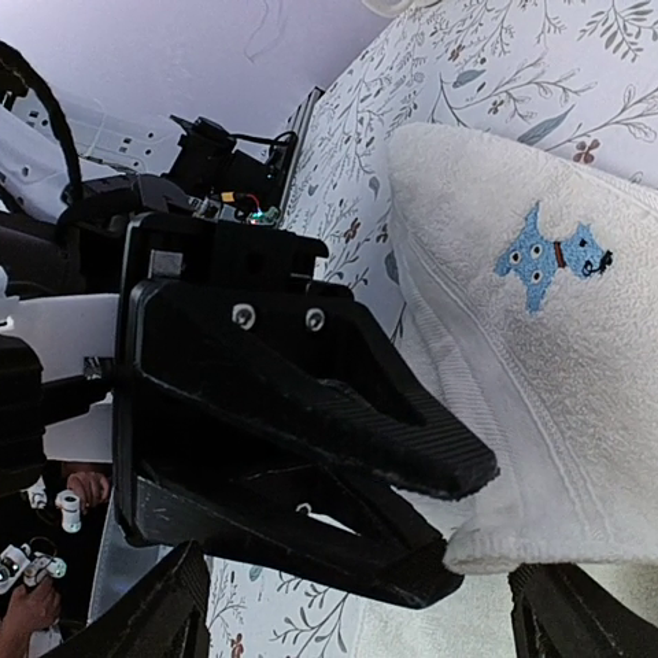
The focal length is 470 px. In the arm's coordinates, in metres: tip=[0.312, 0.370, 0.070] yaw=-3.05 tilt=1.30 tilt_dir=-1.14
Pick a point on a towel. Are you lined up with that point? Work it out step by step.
Towel: pixel (601, 318)
Spot straight below the gripper: (360, 565)
Error right in the picture ≈ 0.055 m
Error up in the picture ≈ 0.059 m
Picture right, in the arm's axes = (cos(yaw), sin(yaw)) = (cos(-3.05), sin(-3.05)) = (-0.996, -0.091)
Picture up, in the arm's axes = (-sin(yaw), cos(yaw)) = (0.091, -0.996)
Move = error right × picture right + error up × picture up = 0.055 × (-0.996, -0.091) + 0.059 × (0.091, -0.996) = (-0.049, -0.064) m
New position = tip + move = (0.312, 0.370) + (-0.049, -0.064) = (0.263, 0.306) m
Distance to move = √((-0.049)² + (-0.064)²) = 0.081 m
Lined up (within 0.02 m)? 0.081 ≥ 0.02, so no
